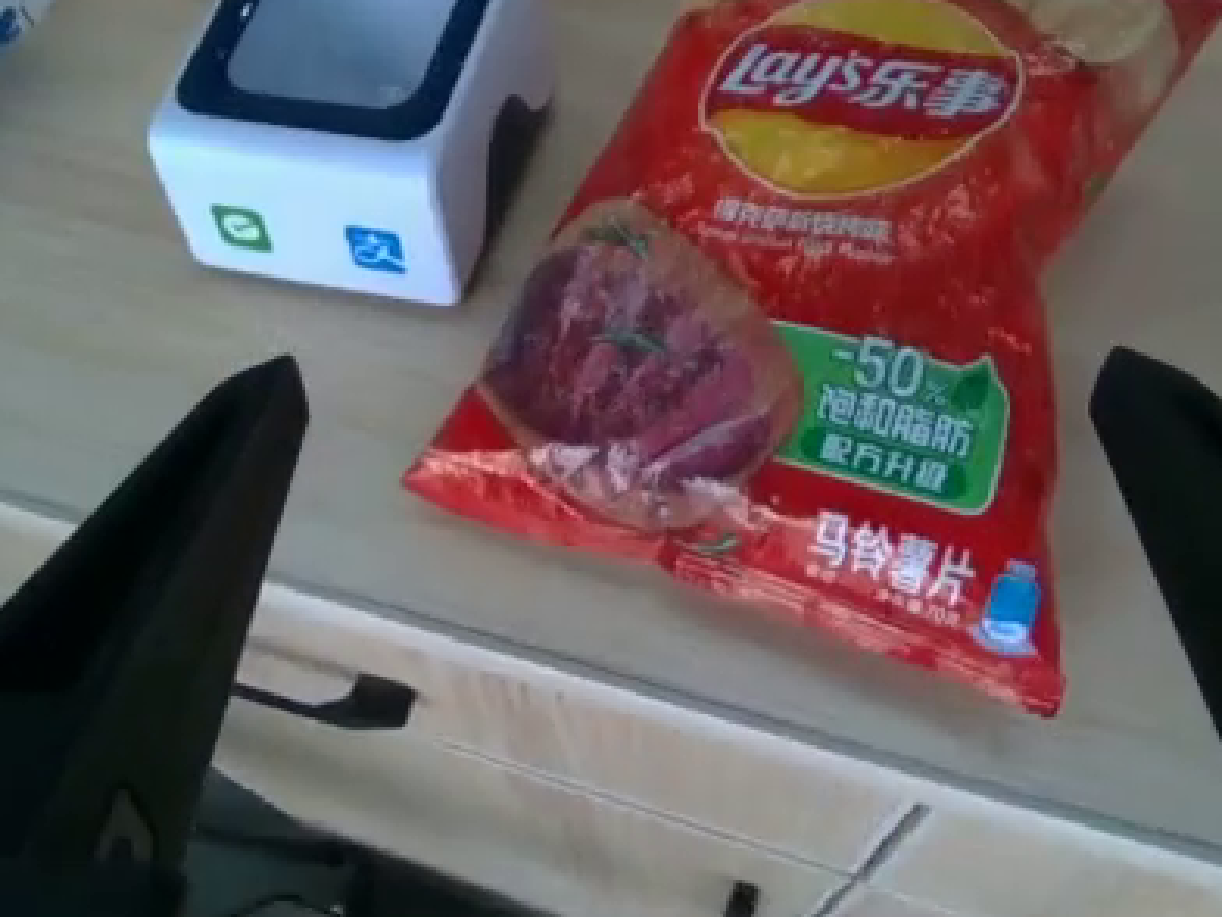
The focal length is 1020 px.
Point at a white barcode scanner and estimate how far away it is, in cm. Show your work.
Pixel: (347, 116)
Edges: (185, 68), (539, 124)
Size in pixels = √((539 − 185)² + (124 − 68)²) = 358 px
Physical size ≈ 11.0 cm
Distance from the camera = focal length × physical size / size in pixels = 1020 × 11.0 / 358 = 31.3 cm
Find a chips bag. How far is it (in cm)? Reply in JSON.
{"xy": [749, 413], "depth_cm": 24.0}
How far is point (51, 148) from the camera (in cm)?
36.3
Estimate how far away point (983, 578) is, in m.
0.226
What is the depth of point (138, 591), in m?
0.082
